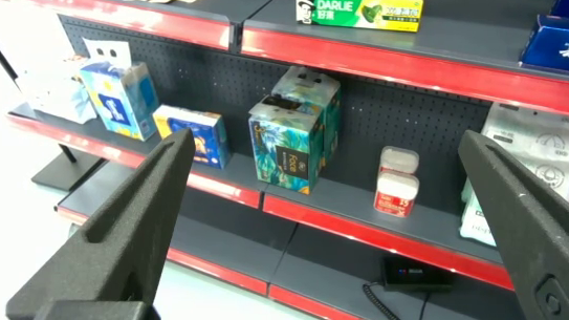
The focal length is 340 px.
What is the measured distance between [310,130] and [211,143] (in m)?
0.238

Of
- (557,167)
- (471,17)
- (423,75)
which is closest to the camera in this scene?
(423,75)

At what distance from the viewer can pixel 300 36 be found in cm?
49.3

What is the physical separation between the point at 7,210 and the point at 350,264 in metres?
1.211

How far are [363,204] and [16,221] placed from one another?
120.9cm

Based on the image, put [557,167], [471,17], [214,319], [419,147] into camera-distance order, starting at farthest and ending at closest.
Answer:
[214,319], [419,147], [557,167], [471,17]

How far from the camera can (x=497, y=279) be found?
0.645 m

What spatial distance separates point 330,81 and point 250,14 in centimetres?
27.9

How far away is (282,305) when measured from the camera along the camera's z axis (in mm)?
1026

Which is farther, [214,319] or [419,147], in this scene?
[214,319]

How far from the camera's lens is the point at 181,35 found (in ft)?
1.836

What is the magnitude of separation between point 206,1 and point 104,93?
1.295 feet

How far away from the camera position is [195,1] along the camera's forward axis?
58.2 cm

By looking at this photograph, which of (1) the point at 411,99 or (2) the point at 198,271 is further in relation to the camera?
(2) the point at 198,271

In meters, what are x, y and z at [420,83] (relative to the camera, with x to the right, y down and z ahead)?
(0.184, -0.103, 0.453)

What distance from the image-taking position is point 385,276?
969mm

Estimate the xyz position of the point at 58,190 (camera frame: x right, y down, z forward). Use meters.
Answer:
(-0.828, 0.111, 1.308)

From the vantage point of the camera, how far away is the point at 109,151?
881 mm

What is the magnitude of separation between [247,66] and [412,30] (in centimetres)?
48.8

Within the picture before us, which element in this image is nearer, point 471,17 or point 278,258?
point 471,17

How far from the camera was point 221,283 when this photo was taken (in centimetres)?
107.6

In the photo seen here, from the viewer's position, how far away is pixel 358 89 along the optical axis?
0.807m

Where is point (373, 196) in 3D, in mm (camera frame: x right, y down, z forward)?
(201, 82, 765)
